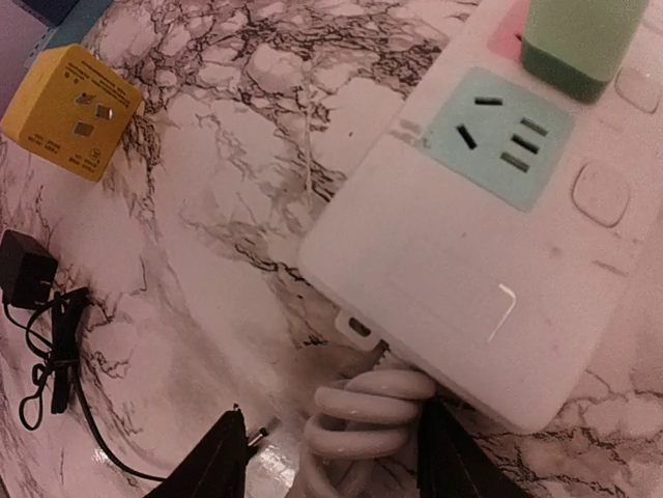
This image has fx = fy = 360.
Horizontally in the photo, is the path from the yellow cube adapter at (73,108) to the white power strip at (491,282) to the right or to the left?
right
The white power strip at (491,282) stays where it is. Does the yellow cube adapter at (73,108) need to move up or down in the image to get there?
down
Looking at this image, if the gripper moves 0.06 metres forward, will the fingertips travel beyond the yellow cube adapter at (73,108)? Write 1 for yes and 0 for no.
0
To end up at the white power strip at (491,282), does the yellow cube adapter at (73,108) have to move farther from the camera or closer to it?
closer
